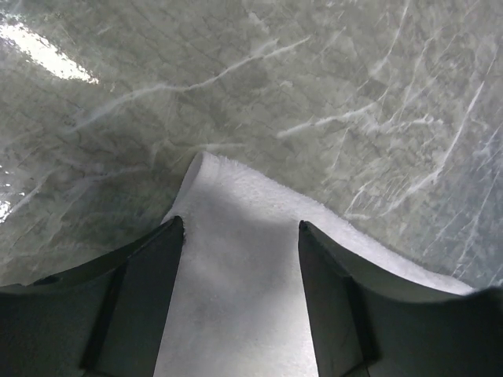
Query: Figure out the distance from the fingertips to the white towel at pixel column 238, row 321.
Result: 0.053 metres, roughly.
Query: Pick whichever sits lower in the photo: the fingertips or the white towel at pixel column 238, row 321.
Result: The white towel at pixel column 238, row 321 is lower in the photo.
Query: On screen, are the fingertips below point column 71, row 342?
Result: No.
